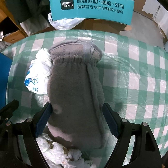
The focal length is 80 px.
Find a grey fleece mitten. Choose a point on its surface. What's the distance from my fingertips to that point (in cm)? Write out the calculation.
Where the fingertips would meet: at (78, 105), depth ≈ 12.9 cm
Grey fleece mitten: at (75, 90), depth ≈ 11.0 cm
Ahead = object depth - fingertip depth = 11.0 - 12.9 = -1.9 cm
Right of the fingertips ≈ -0.4 cm
Down from the fingertips ≈ -2.7 cm
Distance = sqrt(ahead^2 + right^2 + down^2) = sqrt((-1.9)^2 + (-0.4)^2 + (-2.7)^2) = 3.3 cm
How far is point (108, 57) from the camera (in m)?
0.153
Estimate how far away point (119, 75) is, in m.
0.149
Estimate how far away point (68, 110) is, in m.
0.109
